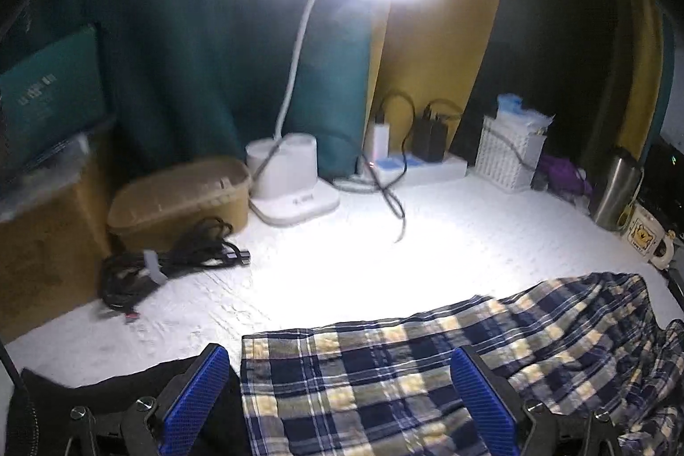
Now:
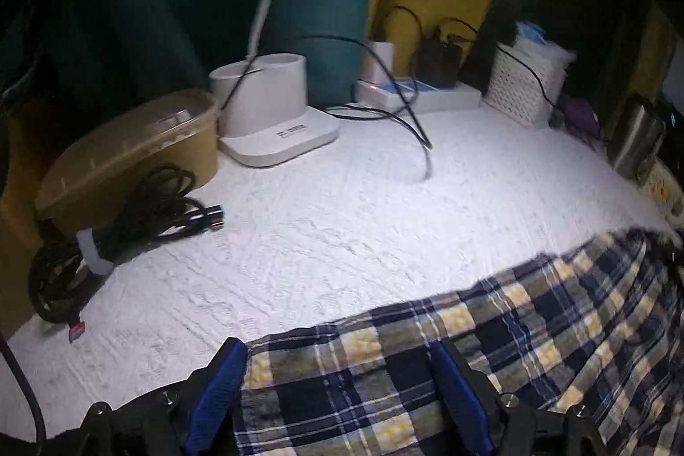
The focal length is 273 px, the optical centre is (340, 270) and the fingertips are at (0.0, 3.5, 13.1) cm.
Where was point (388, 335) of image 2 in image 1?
[345, 339]
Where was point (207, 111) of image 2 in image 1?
[244, 182]
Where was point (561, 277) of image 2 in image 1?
[492, 312]
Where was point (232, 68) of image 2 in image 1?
[262, 148]
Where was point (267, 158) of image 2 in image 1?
[284, 219]
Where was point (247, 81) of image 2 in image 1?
[272, 160]
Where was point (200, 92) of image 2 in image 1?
[238, 163]
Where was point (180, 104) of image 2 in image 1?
[223, 170]
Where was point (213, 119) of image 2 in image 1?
[247, 187]
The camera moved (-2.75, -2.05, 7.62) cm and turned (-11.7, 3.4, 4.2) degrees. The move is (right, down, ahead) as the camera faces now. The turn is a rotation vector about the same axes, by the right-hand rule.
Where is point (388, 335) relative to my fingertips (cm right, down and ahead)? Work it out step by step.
In image 1: (345, 339)
Lens distortion: small
Without the rotation = (345, 339) rotated by (11.7, -3.4, -4.2) degrees = (332, 282)
Disparity in x = 332 - 388 = -56 px
Pixels from centre = 332 - 340 = -8 px
Depth = (focal length * move right - pixels from centre * move ahead) / disparity = (273 * (-2.75) - (-8) * 7.62) / (-56) = (-750.75 - (-60.96)) / (-56) = -689.79 / (-56) = 12.3 cm
Right of the camera = (x - centre x) * depth / focal length = (388 - 340) * 12.3 / 273 = 2.2 cm
Down from the camera = (y - centre y) * depth / focal length = (335 - 270) * 12.3 / 273 = 2.9 cm
Offset = (right, down, depth) - fingertips = (2.2, 2.9, 12.3) - (0.0, 3.5, 13.1) = (2.2, -0.6, -0.8) cm
Between the fingers? maybe
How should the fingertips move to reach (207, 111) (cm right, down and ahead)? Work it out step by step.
In image 1: (244, 182)
Lens distortion: too large to triangulate
Estimated depth ≈ 14.9 cm
Right of the camera ≈ -9.1 cm
Down from the camera ≈ -11.0 cm
Offset = (right, down, depth) - fingertips = (-9.1, -11.0, 14.9) - (0.0, 3.5, 13.1) = (-9.1, -14.5, 1.8) cm
Between the fingers? no
